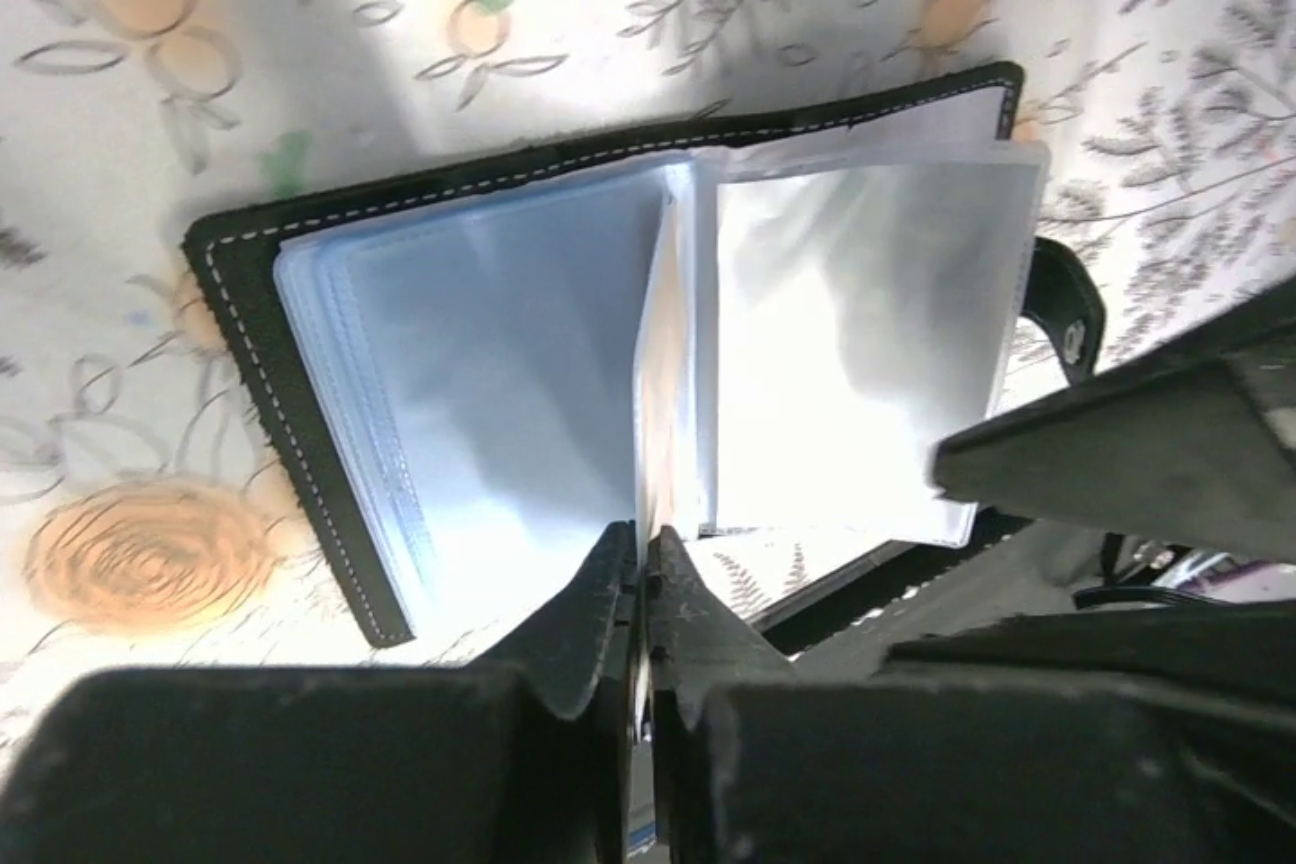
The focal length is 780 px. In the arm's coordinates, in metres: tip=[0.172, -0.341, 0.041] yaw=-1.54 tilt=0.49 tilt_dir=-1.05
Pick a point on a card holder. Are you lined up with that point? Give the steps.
Card holder: at (411, 292)
Where the gripper would land: (593, 465)
Offset right in the picture ≈ -0.031 m
Offset up in the picture ≈ 0.046 m
Picture right, in the arm's axes = (cos(yaw), sin(yaw)) = (cos(-1.54), sin(-1.54)) = (0.031, -1.000)
Picture up, in the arm's axes = (-sin(yaw), cos(yaw)) = (1.000, 0.031)
Move = offset right · picture right + offset up · picture up = -0.031 · (0.031, -1.000) + 0.046 · (1.000, 0.031) = (0.045, 0.032) m
New position = tip + move = (0.172, -0.341) + (0.045, 0.032) = (0.217, -0.309) m
Distance to move = √(0.045² + 0.032²) = 0.055 m
Lined up (within 0.02 m)? 0.055 ≥ 0.02, so no
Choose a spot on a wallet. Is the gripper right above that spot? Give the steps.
Wallet: at (792, 332)
Where the gripper would land: (593, 465)
Offset right in the picture ≈ 0.043 m
Offset up in the picture ≈ 0.026 m
Picture right, in the arm's axes = (cos(yaw), sin(yaw)) = (cos(-1.54), sin(-1.54)) = (0.031, -1.000)
Picture up, in the arm's axes = (-sin(yaw), cos(yaw)) = (1.000, 0.031)
Move = offset right · picture right + offset up · picture up = 0.043 · (0.031, -1.000) + 0.026 · (1.000, 0.031) = (0.027, -0.042) m
New position = tip + move = (0.172, -0.341) + (0.027, -0.042) = (0.199, -0.383) m
Distance to move = √(0.027² + (-0.042)²) = 0.050 m
Lined up (within 0.02 m)? 0.050 ≥ 0.02, so no
